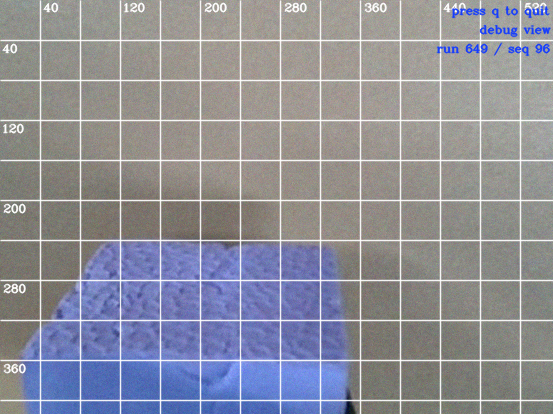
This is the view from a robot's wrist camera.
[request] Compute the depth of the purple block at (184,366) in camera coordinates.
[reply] 11.7 centimetres.
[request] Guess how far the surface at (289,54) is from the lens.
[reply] 19.7 centimetres.
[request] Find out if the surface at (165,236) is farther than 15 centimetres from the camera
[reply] Yes.
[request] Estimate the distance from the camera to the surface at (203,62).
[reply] 19.8 centimetres.
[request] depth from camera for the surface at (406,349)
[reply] 21.6 centimetres.
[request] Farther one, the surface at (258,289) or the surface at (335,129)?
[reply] The surface at (335,129).
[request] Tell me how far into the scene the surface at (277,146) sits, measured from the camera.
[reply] 20.3 centimetres.
